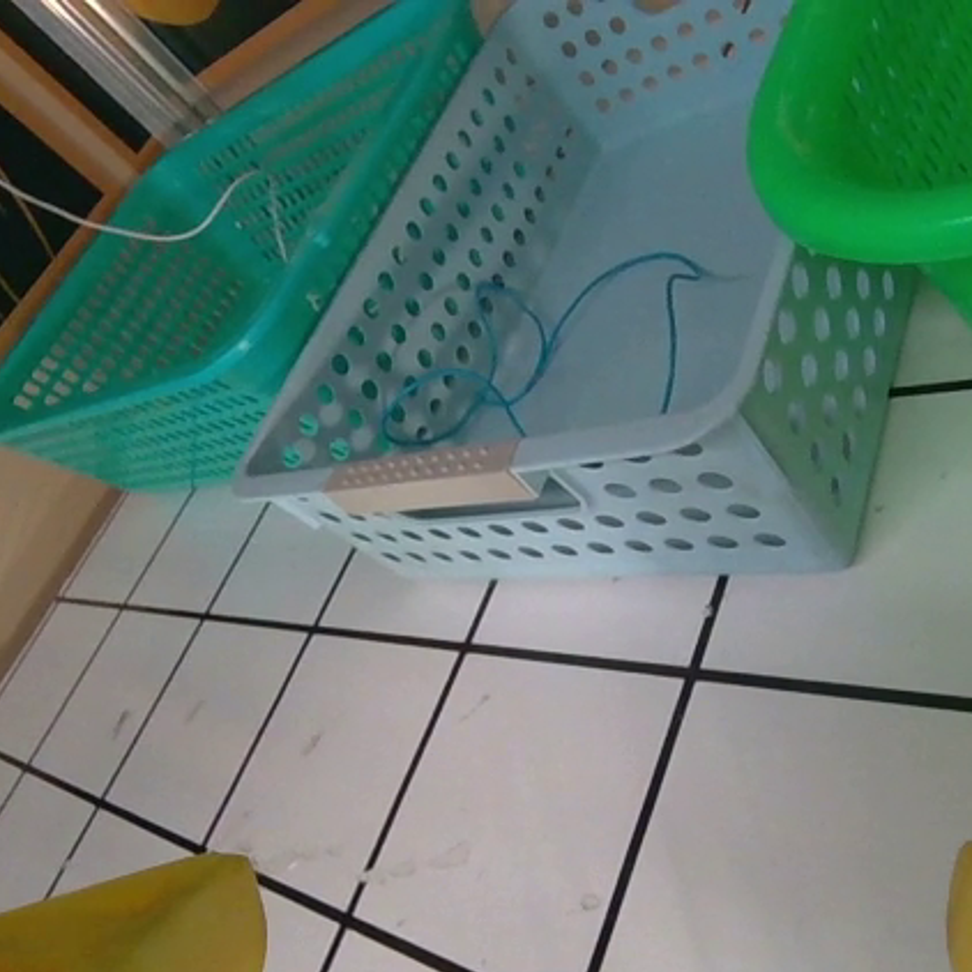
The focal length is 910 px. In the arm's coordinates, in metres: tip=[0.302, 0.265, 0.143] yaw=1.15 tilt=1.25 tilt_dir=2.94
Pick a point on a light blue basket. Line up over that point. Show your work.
Light blue basket: pixel (537, 473)
Going straight down, the gripper lands: below the image
Error right in the image ≈ -0.047 m
Error up in the image ≈ 0.135 m
Image right, in the arm's axes = (cos(yaw), sin(yaw)) = (cos(1.15), sin(1.15)) = (0.408, 0.913)
Image up, in the arm's axes = (-sin(yaw), cos(yaw)) = (-0.913, 0.408)
Move = error right * image right + error up * image up = -0.047 * (0.408, 0.913) + 0.135 * (-0.913, 0.408) = (-0.142, 0.012) m
Goal = tip + move = (0.302, 0.265) + (-0.142, 0.012) = (0.160, 0.277) m
Length of the move = sqrt((-0.142)^2 + 0.012^2) = 0.143 m
Lined up to begin with (within 0.02 m)? 0.143 >= 0.02, so no
